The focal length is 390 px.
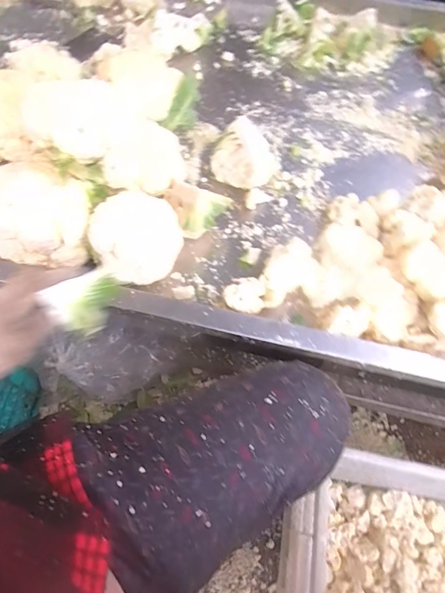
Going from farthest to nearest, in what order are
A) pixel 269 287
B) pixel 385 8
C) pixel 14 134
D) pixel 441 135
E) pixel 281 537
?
pixel 385 8
pixel 441 135
pixel 281 537
pixel 14 134
pixel 269 287

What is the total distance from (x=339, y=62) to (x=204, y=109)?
0.40m

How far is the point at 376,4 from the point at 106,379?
1.11 m

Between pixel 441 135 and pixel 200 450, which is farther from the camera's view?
pixel 441 135

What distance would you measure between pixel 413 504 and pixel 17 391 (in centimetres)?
81.8

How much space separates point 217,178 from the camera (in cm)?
72.6

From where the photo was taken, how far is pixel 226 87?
2.872ft

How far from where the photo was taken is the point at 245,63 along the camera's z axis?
0.94 meters

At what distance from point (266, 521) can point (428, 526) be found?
0.55 m

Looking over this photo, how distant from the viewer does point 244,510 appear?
0.39 m

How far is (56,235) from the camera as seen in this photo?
0.53 meters

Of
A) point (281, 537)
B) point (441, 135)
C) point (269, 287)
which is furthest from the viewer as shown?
point (441, 135)

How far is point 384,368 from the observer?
496 mm

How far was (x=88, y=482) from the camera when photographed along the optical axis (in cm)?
35.1

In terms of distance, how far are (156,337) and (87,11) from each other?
0.89 meters

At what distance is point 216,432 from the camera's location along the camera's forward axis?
39.7 cm

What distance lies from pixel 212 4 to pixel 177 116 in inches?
20.89

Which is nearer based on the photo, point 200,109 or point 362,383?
point 362,383

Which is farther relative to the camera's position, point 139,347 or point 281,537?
point 281,537

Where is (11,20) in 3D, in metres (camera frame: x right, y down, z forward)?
(-0.520, -0.681, 0.950)

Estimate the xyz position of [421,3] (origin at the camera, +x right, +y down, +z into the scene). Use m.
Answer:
(0.496, -0.733, 0.981)

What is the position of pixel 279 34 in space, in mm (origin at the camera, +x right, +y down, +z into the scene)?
(144, -666, 992)

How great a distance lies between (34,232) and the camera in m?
0.52
